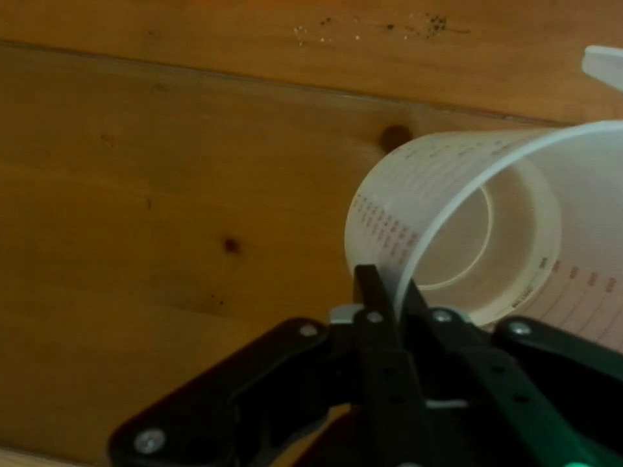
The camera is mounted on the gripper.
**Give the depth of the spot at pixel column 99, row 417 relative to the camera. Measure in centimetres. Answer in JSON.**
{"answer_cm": 35.9}

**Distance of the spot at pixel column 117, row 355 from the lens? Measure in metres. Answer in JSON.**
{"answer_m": 0.342}

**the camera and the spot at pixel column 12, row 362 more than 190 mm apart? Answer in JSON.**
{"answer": true}

